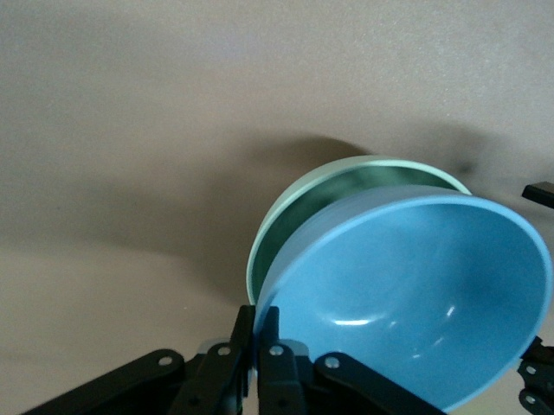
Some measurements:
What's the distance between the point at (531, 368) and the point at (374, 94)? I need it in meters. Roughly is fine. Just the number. 0.17
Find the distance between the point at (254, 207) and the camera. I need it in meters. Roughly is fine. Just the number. 0.22
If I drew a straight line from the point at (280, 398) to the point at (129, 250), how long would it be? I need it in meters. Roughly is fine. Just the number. 0.17
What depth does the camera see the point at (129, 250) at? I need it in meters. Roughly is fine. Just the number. 0.23
